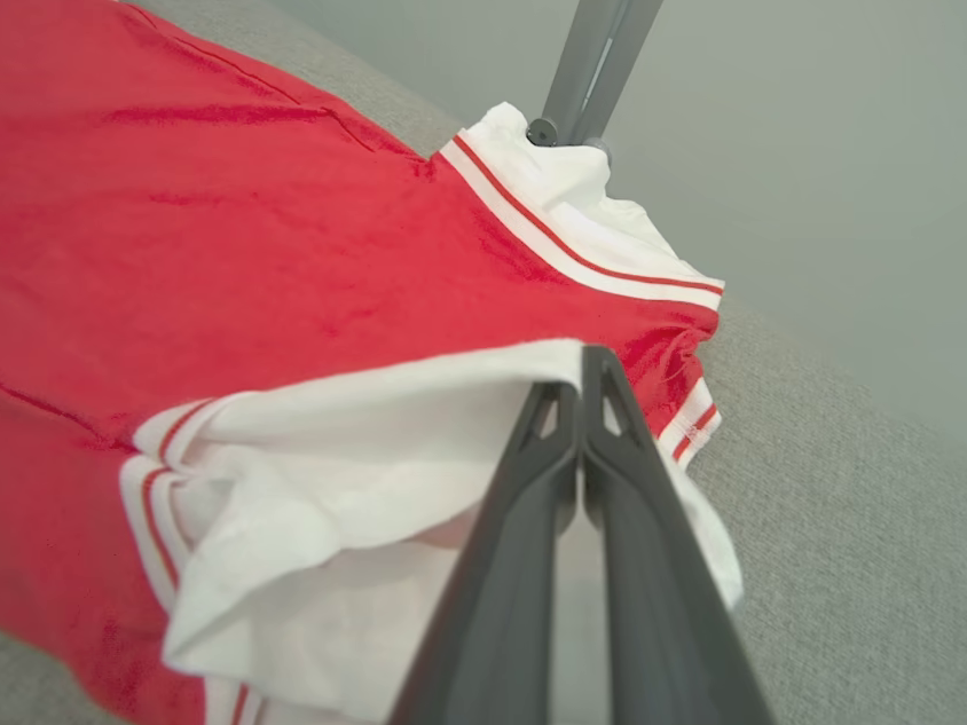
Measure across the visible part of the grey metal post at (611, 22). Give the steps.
True size ≈ 6.7 cm
Endpoints: (578, 8), (644, 37)
Size in the image = √((644 − 578)² + (37 − 8)²) = 72 px
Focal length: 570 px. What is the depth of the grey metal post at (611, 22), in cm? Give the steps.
Depth = focal length × true size / size in the image = 570 × 6.7 / 72 = 53.0 cm
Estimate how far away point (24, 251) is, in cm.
18.5
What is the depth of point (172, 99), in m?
0.254
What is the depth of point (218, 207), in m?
0.226
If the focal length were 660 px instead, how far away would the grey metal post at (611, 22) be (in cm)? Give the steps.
Depth = focal length × true size / size in the image = 660 × 6.7 / 72 = 61.4 cm
